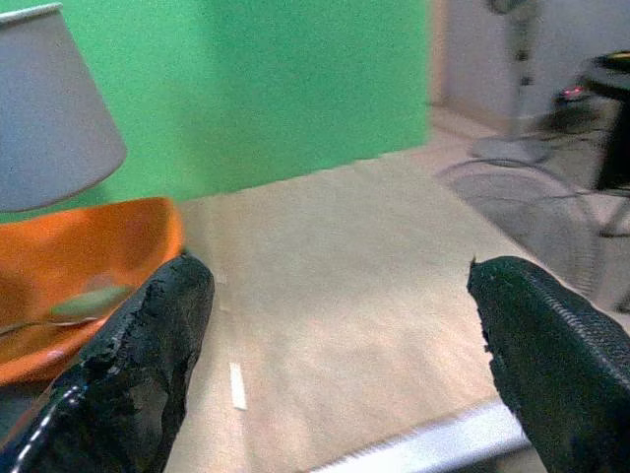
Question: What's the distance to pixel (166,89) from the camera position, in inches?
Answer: It's roughly 16in from the lens.

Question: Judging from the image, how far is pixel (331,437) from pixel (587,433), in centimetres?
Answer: Somewhere around 18cm.

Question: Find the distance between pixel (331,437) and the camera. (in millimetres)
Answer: It's 220mm away.

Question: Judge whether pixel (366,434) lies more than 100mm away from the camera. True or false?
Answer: True.

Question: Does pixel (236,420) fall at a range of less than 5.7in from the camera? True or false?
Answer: False.

